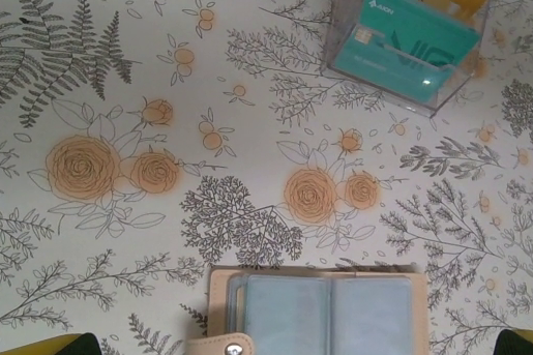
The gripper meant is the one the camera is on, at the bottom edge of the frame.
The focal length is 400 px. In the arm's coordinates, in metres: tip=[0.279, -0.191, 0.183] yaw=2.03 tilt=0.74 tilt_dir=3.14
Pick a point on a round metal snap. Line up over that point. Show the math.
Round metal snap: at (234, 350)
Where the gripper would land: (194, 310)
Offset right in the image ~ 0.020 m
Offset up in the image ~ -0.021 m
Image right, in the arm's axes = (cos(yaw), sin(yaw)) = (cos(2.03), sin(2.03)) = (-0.443, 0.896)
Image up, in the arm's axes = (-sin(yaw), cos(yaw)) = (-0.896, -0.443)
Move = offset right * image right + offset up * image up = 0.020 * (-0.443, 0.896) + (-0.021) * (-0.896, -0.443) = (0.010, 0.027) m
Goal = tip + move = (0.279, -0.191) + (0.010, 0.027) = (0.289, -0.164) m
Distance to move = sqrt(0.010**2 + 0.027**2) = 0.029 m
Lined up to begin with (within 0.02 m)? 0.029 >= 0.02, so no
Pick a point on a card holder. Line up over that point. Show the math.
Card holder: at (328, 348)
Where the gripper would land: (194, 310)
Offset right in the image ~ 0.087 m
Offset up in the image ~ -0.026 m
Image right, in the arm's axes = (cos(yaw), sin(yaw)) = (cos(2.03), sin(2.03)) = (-0.443, 0.896)
Image up, in the arm's axes = (-sin(yaw), cos(yaw)) = (-0.896, -0.443)
Move = offset right * image right + offset up * image up = 0.087 * (-0.443, 0.896) + (-0.026) * (-0.896, -0.443) = (-0.015, 0.089) m
Goal = tip + move = (0.279, -0.191) + (-0.015, 0.089) = (0.264, -0.102) m
Distance to move = sqrt((-0.015)**2 + 0.089**2) = 0.090 m
Lined up to begin with (within 0.02 m)? 0.090 >= 0.02, so no
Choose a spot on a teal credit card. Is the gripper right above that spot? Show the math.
Teal credit card: at (406, 47)
Where the gripper would land: (194, 310)
Offset right in the image ~ 0.143 m
Offset up in the image ~ 0.185 m
Image right, in the arm's axes = (cos(yaw), sin(yaw)) = (cos(2.03), sin(2.03)) = (-0.443, 0.896)
Image up, in the arm's axes = (-sin(yaw), cos(yaw)) = (-0.896, -0.443)
Move = offset right * image right + offset up * image up = 0.143 * (-0.443, 0.896) + 0.185 * (-0.896, -0.443) = (-0.229, 0.046) m
Goal = tip + move = (0.279, -0.191) + (-0.229, 0.046) = (0.050, -0.145) m
Distance to move = sqrt((-0.229)**2 + 0.046**2) = 0.234 m
Lined up (within 0.02 m)? 0.234 >= 0.02, so no
